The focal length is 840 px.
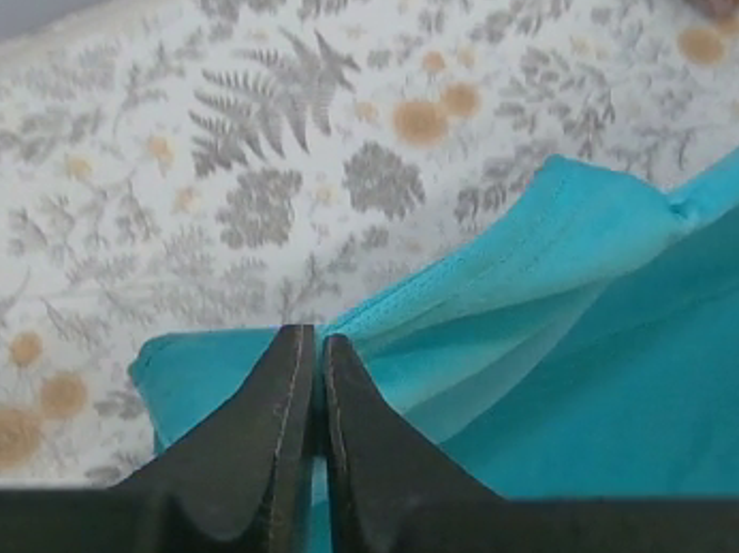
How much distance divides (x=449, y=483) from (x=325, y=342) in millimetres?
56

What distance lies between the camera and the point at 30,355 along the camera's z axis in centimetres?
51.4

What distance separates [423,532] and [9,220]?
56.7 cm

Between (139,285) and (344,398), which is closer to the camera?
(344,398)

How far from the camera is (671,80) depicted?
2.251ft

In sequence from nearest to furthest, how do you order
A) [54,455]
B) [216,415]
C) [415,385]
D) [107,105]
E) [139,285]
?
1. [216,415]
2. [415,385]
3. [54,455]
4. [139,285]
5. [107,105]

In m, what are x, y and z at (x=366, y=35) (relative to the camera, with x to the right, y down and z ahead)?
(-0.003, -0.189, 0.650)

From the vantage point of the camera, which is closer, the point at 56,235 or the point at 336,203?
the point at 56,235

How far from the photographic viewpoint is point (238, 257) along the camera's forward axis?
1.846 feet

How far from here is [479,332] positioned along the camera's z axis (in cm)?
17.5

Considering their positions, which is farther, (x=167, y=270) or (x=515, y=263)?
(x=167, y=270)

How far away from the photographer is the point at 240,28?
63.2 centimetres

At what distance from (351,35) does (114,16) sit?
0.597 feet

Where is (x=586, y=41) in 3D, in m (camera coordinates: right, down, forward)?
(0.176, -0.192, 0.685)

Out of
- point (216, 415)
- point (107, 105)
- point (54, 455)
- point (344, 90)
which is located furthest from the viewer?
point (344, 90)

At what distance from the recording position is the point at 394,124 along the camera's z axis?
624 mm

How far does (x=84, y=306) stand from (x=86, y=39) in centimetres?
21.1

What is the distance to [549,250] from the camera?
0.585ft

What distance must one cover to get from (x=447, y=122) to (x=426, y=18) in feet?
0.32

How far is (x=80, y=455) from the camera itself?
0.50m

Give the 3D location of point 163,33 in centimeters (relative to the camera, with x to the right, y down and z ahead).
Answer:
(-15.6, -18.4, 61.8)

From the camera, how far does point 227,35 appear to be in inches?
24.70

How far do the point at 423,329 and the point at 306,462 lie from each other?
0.08m
